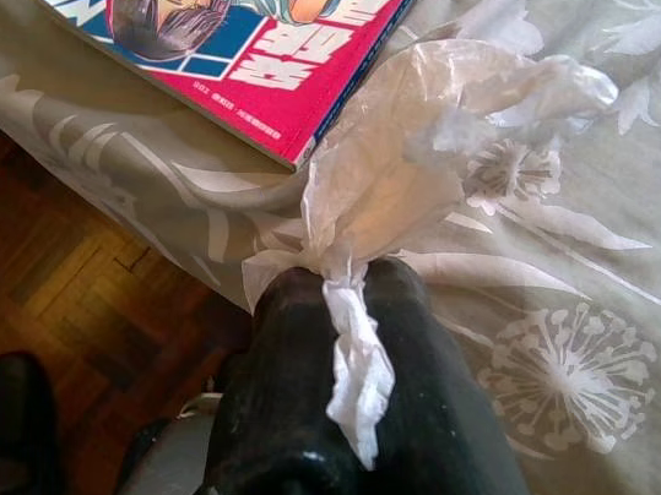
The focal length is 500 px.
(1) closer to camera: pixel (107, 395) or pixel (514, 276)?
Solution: pixel (514, 276)
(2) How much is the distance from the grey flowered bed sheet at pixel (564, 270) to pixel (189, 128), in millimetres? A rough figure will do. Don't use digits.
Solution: two hundred one millimetres
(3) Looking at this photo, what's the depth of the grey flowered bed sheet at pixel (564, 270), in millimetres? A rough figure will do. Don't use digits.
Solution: two hundred fifty-three millimetres
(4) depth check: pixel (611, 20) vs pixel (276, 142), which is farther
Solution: pixel (611, 20)
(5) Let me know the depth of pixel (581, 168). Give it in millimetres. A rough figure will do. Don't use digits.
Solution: two hundred fifty-seven millimetres
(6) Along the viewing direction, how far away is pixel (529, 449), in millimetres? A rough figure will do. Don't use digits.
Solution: two hundred sixty-one millimetres
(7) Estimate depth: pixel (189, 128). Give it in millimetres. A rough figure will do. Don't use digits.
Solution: two hundred thirty-seven millimetres
